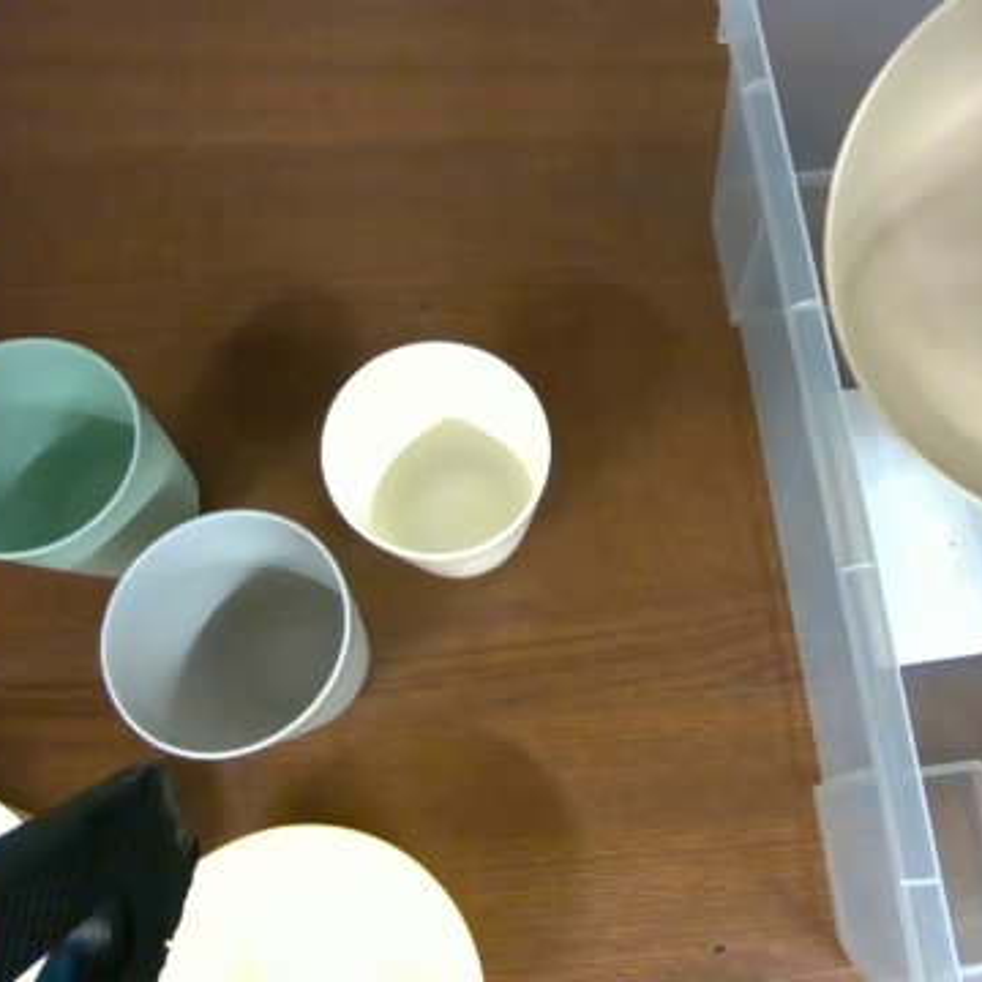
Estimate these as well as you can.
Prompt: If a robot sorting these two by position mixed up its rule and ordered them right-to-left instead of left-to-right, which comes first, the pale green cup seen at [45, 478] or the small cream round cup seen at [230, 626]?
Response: the small cream round cup

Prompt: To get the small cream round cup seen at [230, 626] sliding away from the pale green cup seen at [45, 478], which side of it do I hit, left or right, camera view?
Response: left

